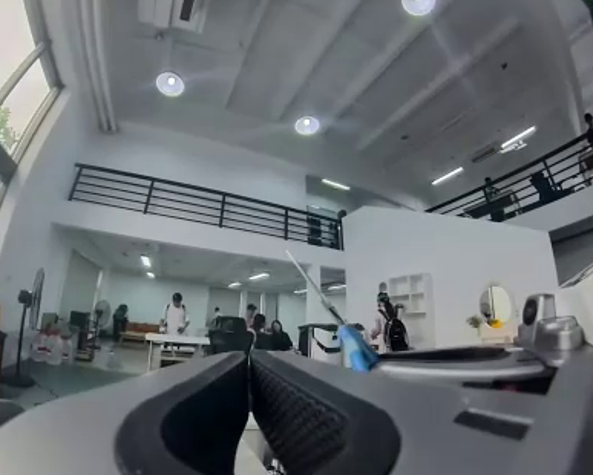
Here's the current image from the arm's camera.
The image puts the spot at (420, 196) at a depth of 7.7 meters.
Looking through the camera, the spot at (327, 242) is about 5.5 meters away.
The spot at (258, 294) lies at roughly 6.2 meters from the camera.
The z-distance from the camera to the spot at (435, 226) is 3.7 meters.
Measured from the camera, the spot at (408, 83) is 4.4 meters away.
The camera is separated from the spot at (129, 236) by 3.2 meters.
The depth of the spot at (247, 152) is 5.0 meters.
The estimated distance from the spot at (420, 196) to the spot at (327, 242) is 4.4 meters.
